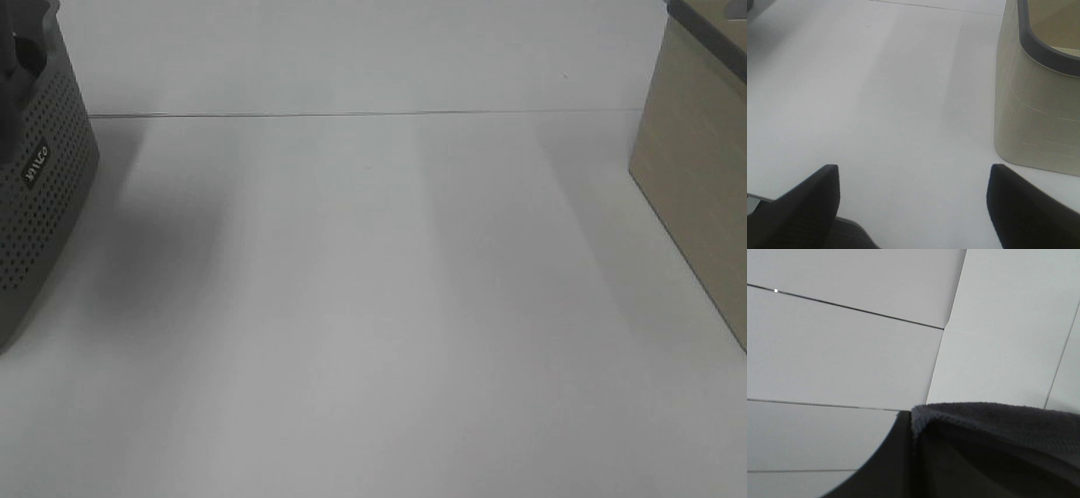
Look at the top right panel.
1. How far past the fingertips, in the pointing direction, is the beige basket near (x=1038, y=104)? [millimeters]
159 mm
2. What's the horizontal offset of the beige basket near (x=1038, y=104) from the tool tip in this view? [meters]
0.135 m to the right
